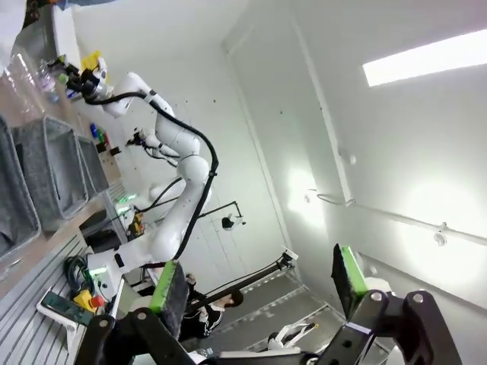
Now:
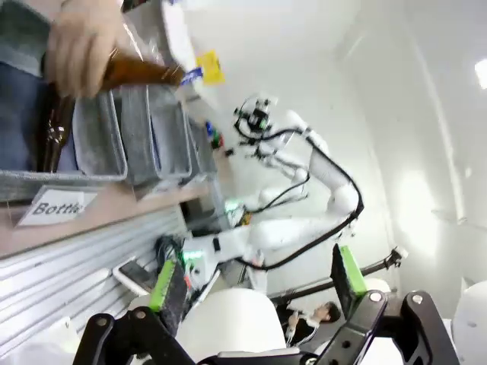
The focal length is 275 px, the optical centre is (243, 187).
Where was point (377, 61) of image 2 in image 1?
[263, 55]
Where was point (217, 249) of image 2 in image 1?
[120, 265]
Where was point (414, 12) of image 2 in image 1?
[306, 11]
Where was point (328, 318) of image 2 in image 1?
[231, 302]
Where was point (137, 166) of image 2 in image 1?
[44, 212]
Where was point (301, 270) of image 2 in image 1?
[198, 260]
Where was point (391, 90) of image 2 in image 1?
[276, 83]
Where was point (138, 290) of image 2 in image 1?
[61, 319]
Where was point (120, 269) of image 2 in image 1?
[42, 303]
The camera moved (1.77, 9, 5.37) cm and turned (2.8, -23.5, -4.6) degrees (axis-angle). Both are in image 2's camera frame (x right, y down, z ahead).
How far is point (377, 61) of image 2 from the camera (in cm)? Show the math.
Match in image 1: (263, 55)
Lens distortion: too large to triangulate
Estimated depth: about 256.3 cm
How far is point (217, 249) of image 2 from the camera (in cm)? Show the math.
Match in image 1: (120, 265)
Lens distortion: too large to triangulate
Estimated depth: about 104.5 cm
